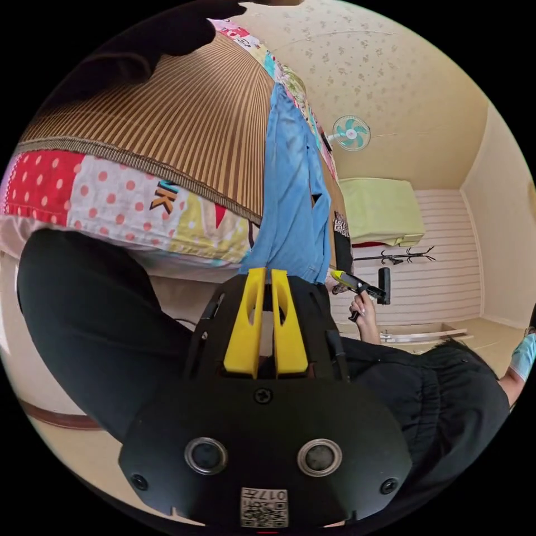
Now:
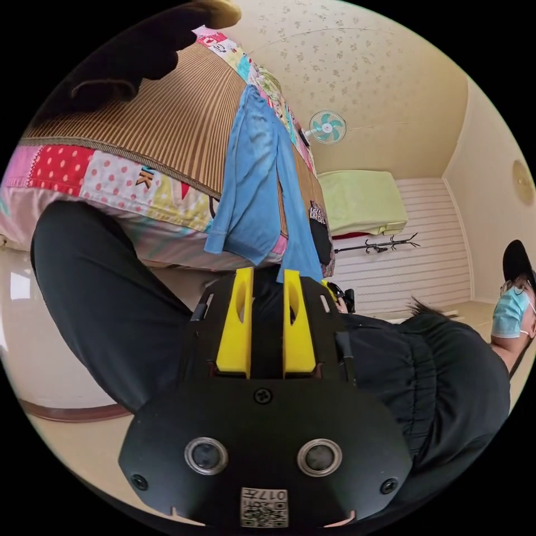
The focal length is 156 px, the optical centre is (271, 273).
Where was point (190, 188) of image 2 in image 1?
[227, 212]
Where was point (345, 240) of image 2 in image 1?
[362, 249]
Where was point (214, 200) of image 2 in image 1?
[254, 226]
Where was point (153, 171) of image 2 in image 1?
[176, 187]
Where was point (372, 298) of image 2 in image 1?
[385, 310]
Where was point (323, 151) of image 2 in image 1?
[345, 157]
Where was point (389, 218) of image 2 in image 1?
[407, 230]
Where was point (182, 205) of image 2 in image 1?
[217, 235]
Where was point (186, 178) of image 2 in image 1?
[221, 198]
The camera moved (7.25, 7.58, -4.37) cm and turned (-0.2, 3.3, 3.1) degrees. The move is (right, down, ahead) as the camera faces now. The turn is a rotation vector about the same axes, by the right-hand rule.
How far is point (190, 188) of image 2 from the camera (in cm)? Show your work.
Same point in image 1: (227, 212)
Lens distortion: too large to triangulate
Estimated depth: about 24.8 cm
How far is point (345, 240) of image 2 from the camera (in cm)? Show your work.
Same point in image 1: (362, 249)
Lens distortion: too large to triangulate
Estimated depth: about 235.6 cm
